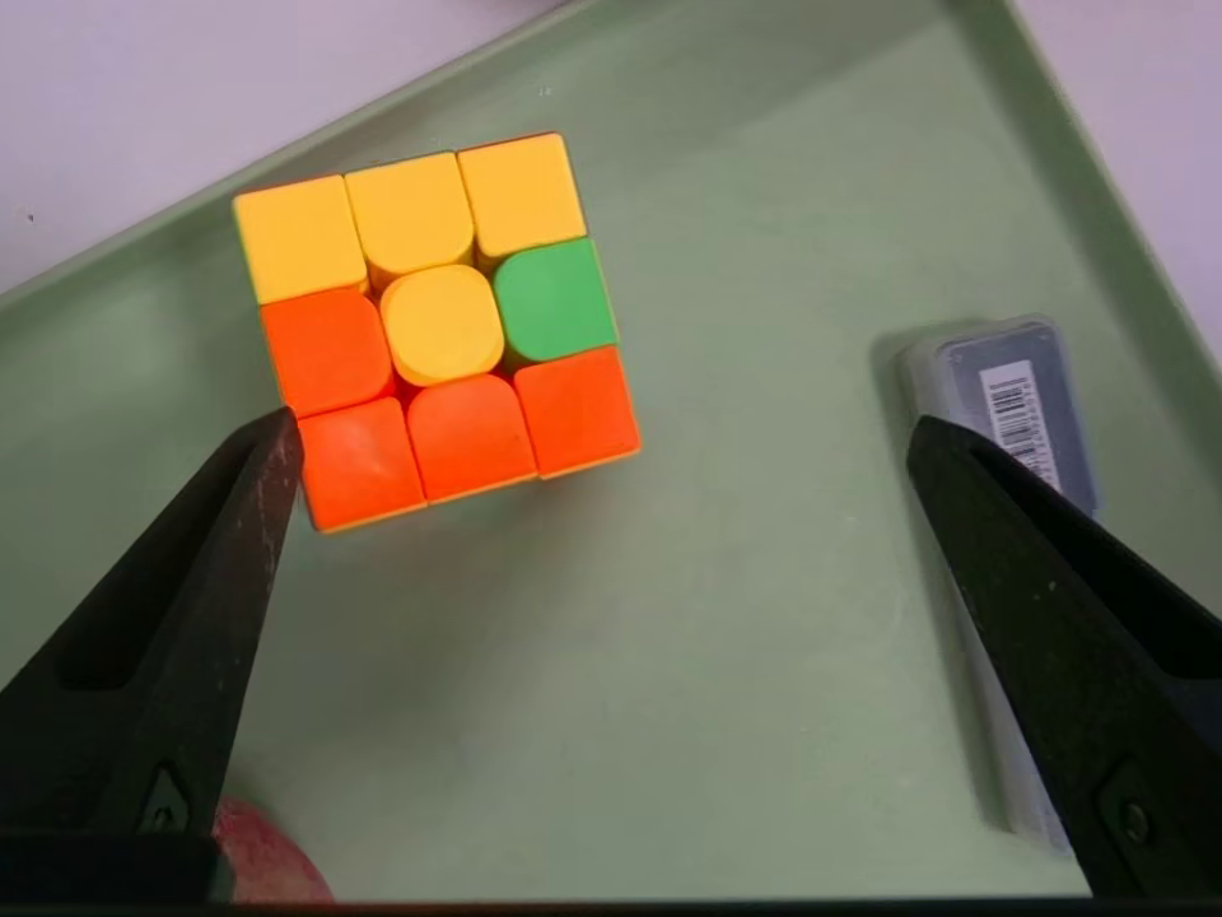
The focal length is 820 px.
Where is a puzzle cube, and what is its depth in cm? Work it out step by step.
Position in the image: (438, 329)
Edges: (272, 366), (604, 283)
Size in the image = sqrt((604 - 272)**2 + (366 - 283)**2) = 342 px
Actual size ~ 5.6 cm
Distance from the camera = focal length * actual size / size in the image = 820 * 5.6 / 342 = 13.4 cm
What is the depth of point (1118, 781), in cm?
7.9
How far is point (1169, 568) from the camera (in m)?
0.21
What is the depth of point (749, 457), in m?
0.20
